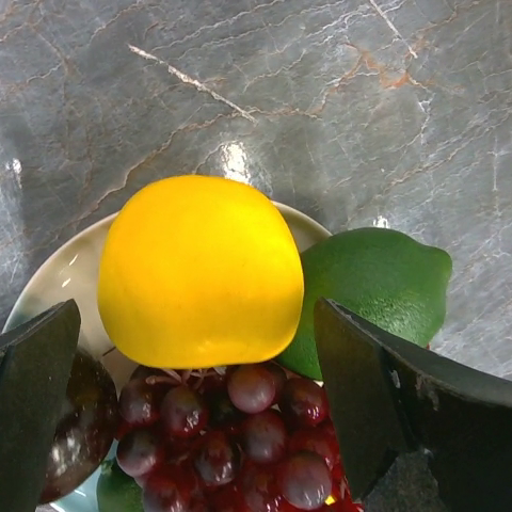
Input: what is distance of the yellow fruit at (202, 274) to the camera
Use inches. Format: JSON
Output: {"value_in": 5.2}
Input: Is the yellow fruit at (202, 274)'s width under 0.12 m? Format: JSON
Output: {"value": true}
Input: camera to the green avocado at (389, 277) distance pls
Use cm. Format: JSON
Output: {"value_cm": 16.5}
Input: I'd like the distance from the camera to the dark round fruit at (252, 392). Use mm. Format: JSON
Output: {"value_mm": 176}
